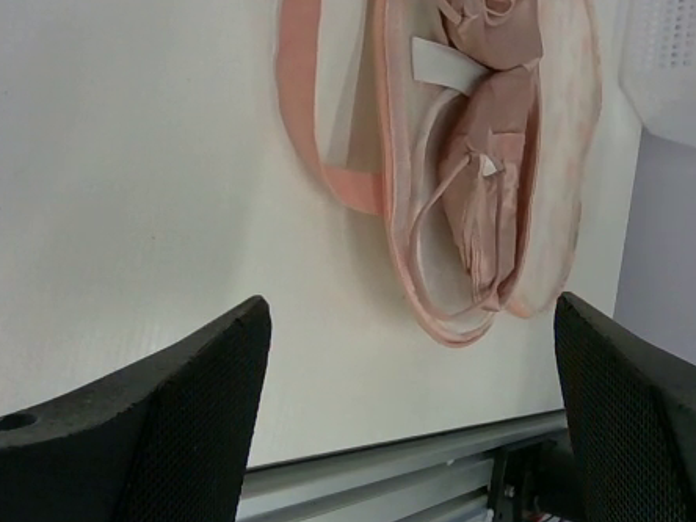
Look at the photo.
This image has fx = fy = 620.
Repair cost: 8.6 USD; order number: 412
Give the depth of the surface at <55, 303> relative to the camera. Answer in cm. No need to be exact. -> ~21 centimetres
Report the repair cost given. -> The repair cost is 8.6 USD.
Quick check: how far is the point at <491, 27> from the surface at <209, 85>, in cm? No need to be exact. -> ~18 centimetres
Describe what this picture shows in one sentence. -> A pink fabric item that looks like an open bag with a strap lies on a pale surface, with two dark textured gripper fingers in the foreground.
Need depth of the surface at <319, 384> from the camera. Answer in cm. No need to be exact. -> ~32 centimetres
Which one is closer up, the surface at <107, 130> or the point at <491, 27>? -> the surface at <107, 130>
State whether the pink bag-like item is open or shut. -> The pink bag-like item is open.
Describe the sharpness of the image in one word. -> Soft
